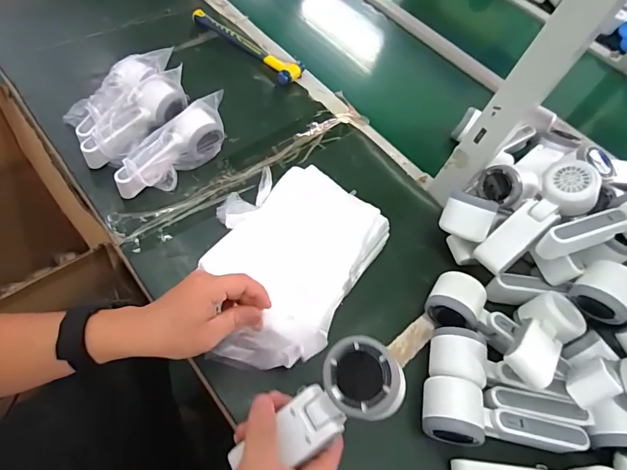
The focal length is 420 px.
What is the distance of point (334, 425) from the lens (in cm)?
34.6

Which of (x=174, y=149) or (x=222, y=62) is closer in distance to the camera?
(x=174, y=149)

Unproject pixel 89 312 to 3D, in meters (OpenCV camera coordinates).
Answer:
(-0.211, 0.073, 0.387)

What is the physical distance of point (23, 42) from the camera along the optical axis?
657mm

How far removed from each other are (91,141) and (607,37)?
114.5cm

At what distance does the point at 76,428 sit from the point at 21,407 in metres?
0.09

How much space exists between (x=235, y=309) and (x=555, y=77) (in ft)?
1.32

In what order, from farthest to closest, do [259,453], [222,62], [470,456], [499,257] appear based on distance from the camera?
1. [222,62]
2. [499,257]
3. [470,456]
4. [259,453]

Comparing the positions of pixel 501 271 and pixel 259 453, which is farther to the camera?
pixel 501 271

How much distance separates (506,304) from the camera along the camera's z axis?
575 millimetres

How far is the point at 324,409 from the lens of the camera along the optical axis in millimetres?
352

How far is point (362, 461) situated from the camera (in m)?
0.46

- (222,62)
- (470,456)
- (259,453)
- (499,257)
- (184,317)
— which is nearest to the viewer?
(259,453)

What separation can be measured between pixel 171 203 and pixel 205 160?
0.275 ft

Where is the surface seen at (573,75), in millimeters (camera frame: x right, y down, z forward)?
(622, -388, 1051)

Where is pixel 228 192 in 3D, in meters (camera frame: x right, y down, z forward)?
(-0.120, -0.060, 0.580)

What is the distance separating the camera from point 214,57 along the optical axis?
726mm

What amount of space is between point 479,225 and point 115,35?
0.68 meters

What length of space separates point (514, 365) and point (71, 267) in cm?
57.2

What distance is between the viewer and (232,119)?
0.66m

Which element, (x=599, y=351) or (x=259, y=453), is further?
(x=599, y=351)

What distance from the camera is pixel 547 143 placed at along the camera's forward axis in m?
0.71

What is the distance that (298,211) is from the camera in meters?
0.55
